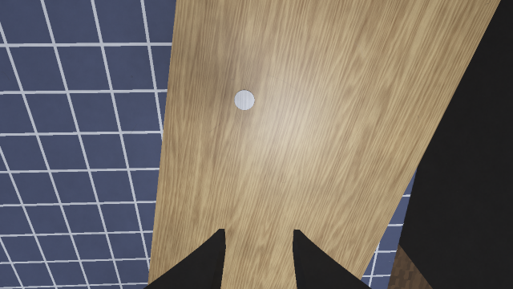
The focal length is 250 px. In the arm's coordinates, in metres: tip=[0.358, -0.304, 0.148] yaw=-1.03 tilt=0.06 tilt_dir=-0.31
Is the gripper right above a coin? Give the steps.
Coin: at (244, 99)
Spot straight below the gripper: (252, 131)
Offset right in the picture ≈ -0.008 m
Offset up in the picture ≈ 0.030 m
Picture right, in the arm's axes = (cos(yaw), sin(yaw)) = (cos(-1.03), sin(-1.03)) = (0.515, -0.857)
Picture up, in the arm's axes = (-sin(yaw), cos(yaw)) = (0.857, 0.515)
Move = offset right × picture right + offset up × picture up = -0.008 × (0.515, -0.857) + 0.030 × (0.857, 0.515) = (0.022, 0.022) m
Goal = tip + move = (0.358, -0.304) + (0.022, 0.022) = (0.380, -0.282) m
Length of the move = √(0.022² + 0.022²) = 0.031 m
Lined up (within 0.02 m)? 0.031 ≥ 0.02, so no
